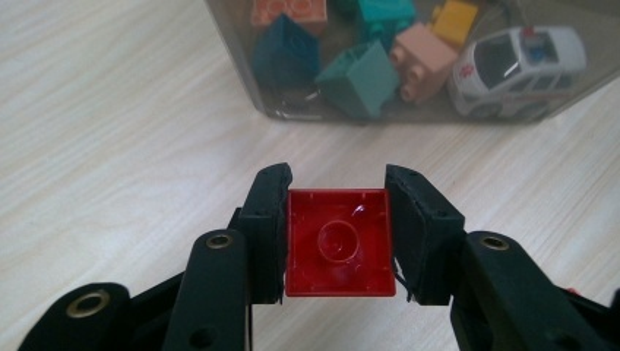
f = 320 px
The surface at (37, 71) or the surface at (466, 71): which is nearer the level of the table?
the surface at (37, 71)
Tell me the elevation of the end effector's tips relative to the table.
approx. 6.4cm
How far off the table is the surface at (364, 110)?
approx. 1.7cm
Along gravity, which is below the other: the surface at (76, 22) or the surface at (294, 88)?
the surface at (76, 22)
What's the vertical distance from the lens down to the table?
approx. 17.2cm
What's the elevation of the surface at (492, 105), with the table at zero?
approx. 1.7cm
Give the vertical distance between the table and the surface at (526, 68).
approx. 4.1cm
